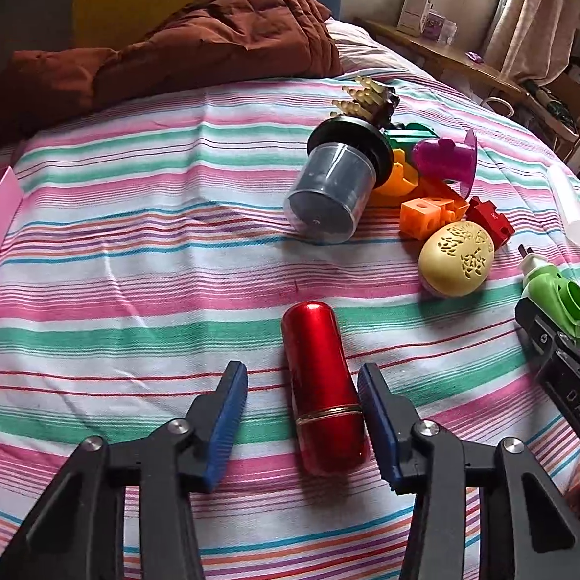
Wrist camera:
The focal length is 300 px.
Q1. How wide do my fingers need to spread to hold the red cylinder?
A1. 0.024 m

